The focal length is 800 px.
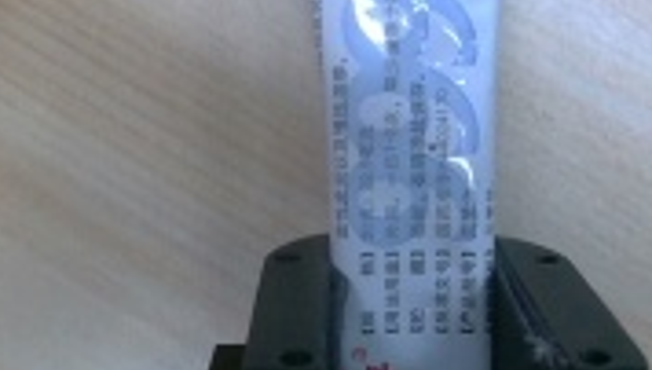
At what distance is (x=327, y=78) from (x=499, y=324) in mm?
34

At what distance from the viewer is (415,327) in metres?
0.091

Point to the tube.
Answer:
(412, 130)

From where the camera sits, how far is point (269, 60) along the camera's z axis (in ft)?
0.368

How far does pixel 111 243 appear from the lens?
11.7 cm

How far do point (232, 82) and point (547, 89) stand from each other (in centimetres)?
4.3

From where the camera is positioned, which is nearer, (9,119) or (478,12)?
(478,12)

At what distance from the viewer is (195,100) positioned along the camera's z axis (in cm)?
11.4

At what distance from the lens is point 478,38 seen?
0.286 ft

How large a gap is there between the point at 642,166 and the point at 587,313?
3.7 cm

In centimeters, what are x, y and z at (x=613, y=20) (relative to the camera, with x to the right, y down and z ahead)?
(3.8, -2.2, 10.7)

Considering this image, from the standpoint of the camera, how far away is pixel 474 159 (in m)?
0.088

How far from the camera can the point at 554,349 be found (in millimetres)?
75

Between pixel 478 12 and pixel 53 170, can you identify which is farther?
pixel 53 170

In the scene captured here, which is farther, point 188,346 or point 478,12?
point 188,346

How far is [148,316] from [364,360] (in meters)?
0.041

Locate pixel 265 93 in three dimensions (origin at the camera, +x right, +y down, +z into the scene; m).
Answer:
(-0.008, -0.013, 0.113)

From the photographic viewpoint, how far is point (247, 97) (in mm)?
113
